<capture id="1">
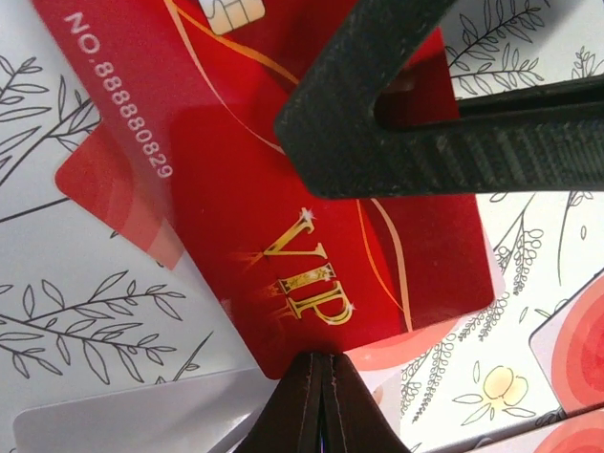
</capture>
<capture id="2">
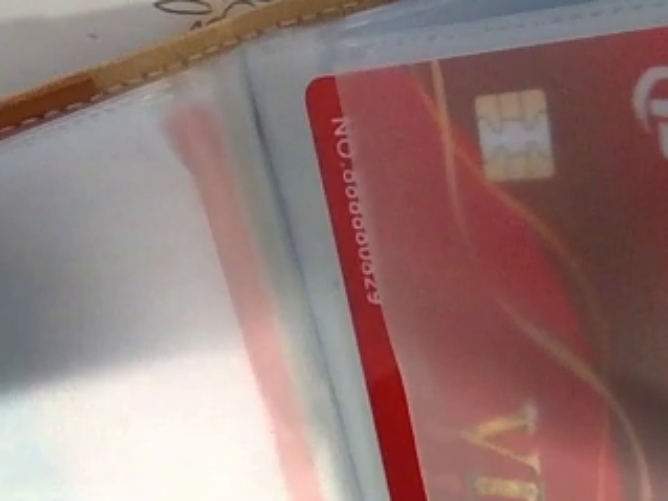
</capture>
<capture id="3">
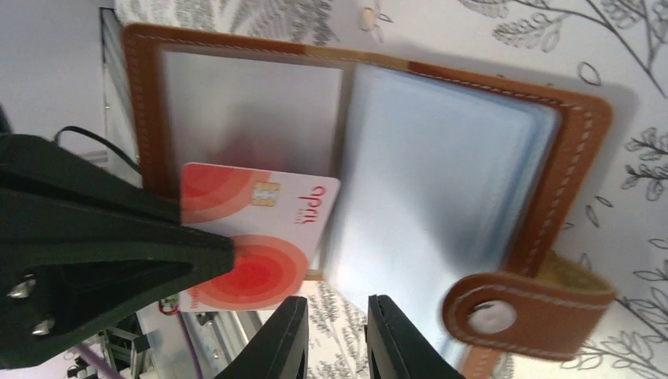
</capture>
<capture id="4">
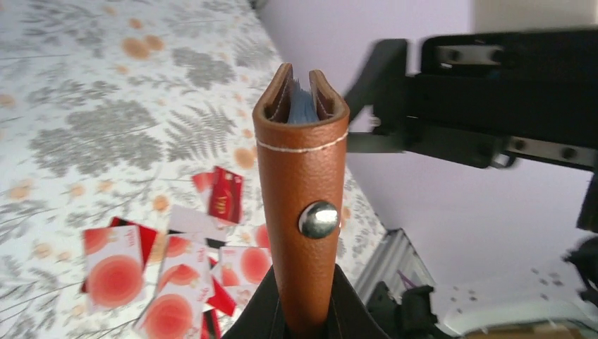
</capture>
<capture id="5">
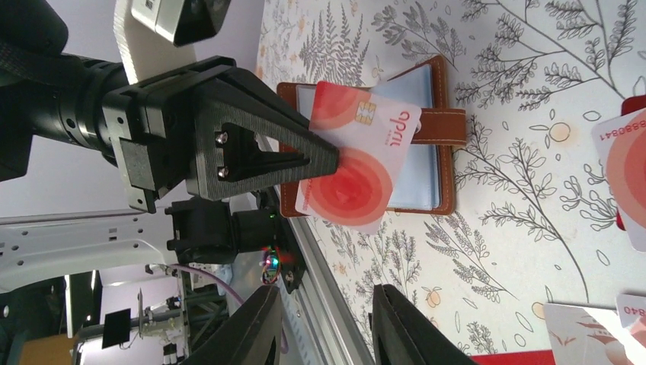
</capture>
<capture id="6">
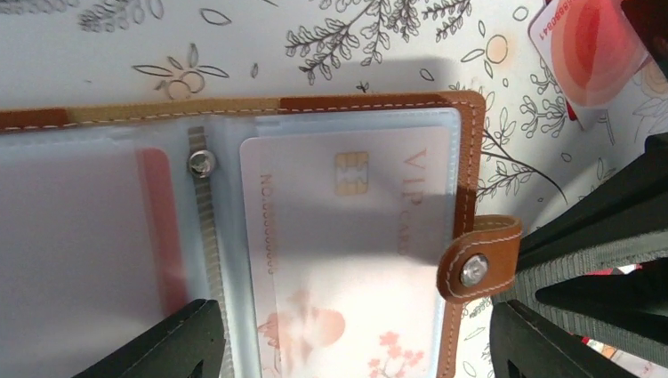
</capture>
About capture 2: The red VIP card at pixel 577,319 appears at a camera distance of 4.5 inches.
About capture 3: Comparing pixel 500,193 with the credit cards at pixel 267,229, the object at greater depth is the credit cards at pixel 267,229.
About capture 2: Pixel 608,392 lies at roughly 4.6 inches from the camera.
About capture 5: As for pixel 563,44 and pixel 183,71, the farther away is pixel 183,71.
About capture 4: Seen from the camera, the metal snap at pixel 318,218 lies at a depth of 2.0 inches.
